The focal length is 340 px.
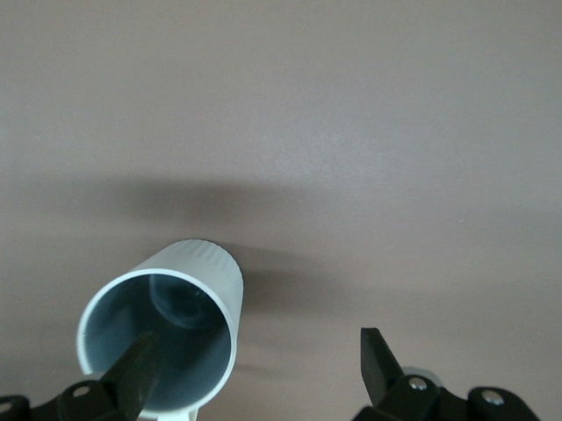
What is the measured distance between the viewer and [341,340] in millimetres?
273

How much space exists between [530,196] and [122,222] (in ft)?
1.040

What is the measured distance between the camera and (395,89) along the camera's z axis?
9.91 inches

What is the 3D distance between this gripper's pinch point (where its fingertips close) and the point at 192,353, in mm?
95

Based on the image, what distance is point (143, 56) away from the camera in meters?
0.245

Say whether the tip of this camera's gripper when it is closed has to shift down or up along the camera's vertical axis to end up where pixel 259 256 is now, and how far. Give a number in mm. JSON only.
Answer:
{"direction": "up", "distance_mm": 25}

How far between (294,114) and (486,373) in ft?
0.861

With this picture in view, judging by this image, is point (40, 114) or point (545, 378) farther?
point (545, 378)

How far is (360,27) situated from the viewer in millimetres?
246

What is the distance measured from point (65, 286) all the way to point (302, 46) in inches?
10.10

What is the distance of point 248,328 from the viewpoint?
270 millimetres

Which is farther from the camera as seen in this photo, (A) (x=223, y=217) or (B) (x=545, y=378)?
(B) (x=545, y=378)

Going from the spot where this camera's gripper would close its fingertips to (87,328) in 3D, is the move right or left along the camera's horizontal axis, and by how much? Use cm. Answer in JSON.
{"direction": "left", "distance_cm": 9.2}

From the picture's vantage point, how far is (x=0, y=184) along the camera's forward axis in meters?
0.252

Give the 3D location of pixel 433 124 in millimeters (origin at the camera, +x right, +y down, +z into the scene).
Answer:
(113, -66, 255)

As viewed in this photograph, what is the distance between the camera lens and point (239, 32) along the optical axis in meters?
0.244

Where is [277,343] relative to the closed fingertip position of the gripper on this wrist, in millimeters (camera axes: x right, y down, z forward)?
(7, 46, 108)

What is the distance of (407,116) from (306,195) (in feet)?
0.314

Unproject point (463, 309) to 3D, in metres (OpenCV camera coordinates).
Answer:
(0.145, 0.079, 0.272)

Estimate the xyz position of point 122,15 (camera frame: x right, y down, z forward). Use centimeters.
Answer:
(-11.5, -14.1, 24.1)

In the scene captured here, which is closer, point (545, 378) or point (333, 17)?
point (333, 17)

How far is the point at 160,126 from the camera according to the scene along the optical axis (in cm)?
25.1

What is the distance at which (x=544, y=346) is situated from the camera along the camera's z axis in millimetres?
277

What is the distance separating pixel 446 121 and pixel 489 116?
0.033 m

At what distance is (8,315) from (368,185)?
298mm
